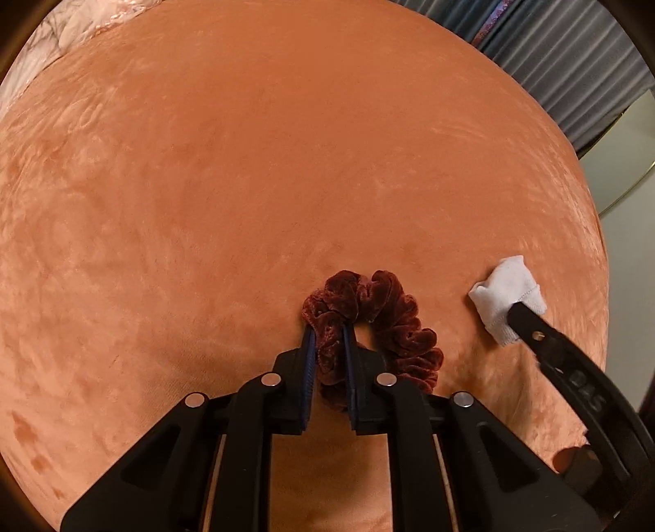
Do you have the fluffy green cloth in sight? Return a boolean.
False
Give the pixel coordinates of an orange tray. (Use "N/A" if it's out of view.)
N/A
